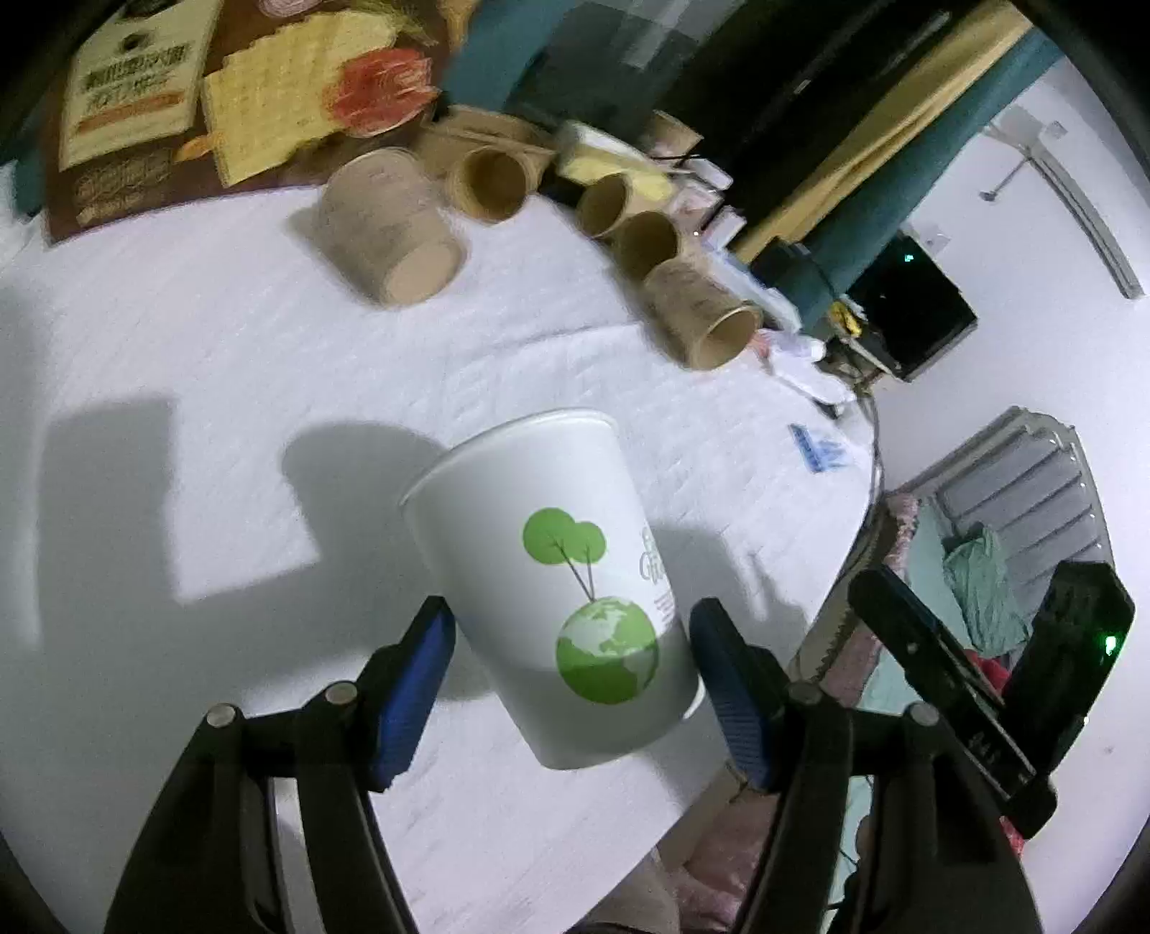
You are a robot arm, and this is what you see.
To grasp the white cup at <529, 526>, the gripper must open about 54 mm.
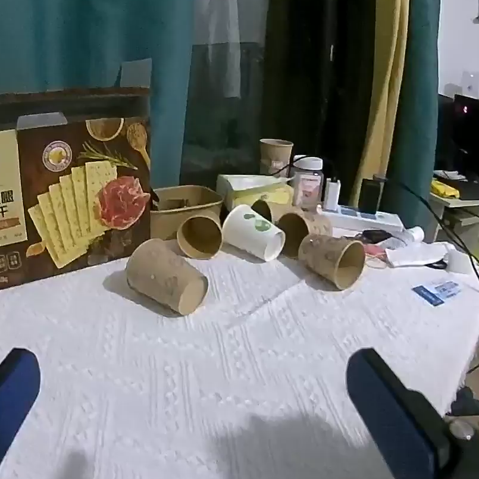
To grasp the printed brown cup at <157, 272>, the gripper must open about 61 mm.
